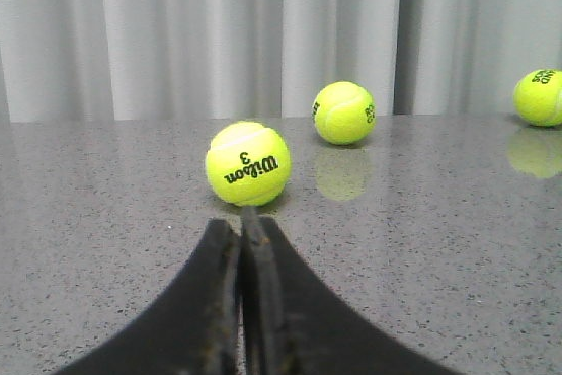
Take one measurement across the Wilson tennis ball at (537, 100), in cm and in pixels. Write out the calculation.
Physical span: about 6.3 cm
Edges: (537, 70), (537, 125)
Apparent span = 125 - 70 = 55 px
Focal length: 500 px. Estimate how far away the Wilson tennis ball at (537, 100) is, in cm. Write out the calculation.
Distance from the camera = focal length * physical span / apparent span = 500 * 6.3 / 55 = 57.3 cm
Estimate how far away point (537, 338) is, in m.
0.25
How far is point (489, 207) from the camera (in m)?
0.39
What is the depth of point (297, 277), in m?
0.08
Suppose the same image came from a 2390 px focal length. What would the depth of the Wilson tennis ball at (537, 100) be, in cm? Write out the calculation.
Distance from the camera = focal length * physical span / apparent span = 2390 * 6.3 / 55 = 273.8 cm
